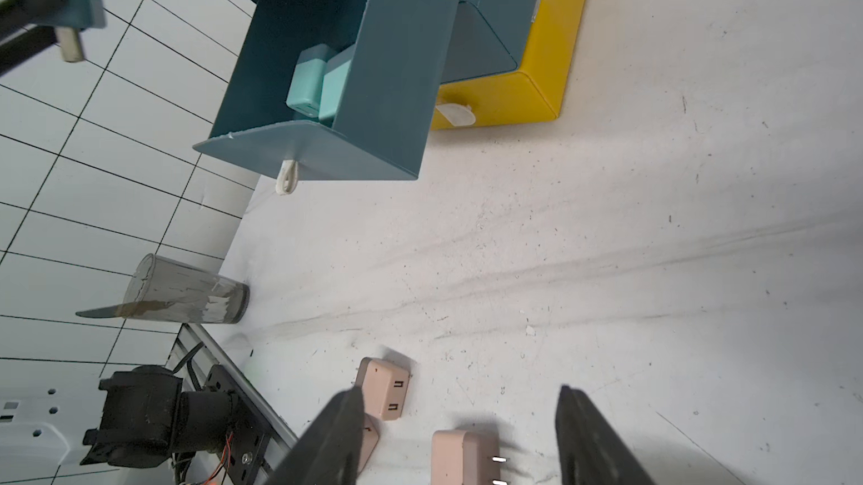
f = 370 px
fingertip distance (the pink plug at (461, 468)): 0.21 m
claw tip to the yellow box at (552, 38) distance: 0.30 m
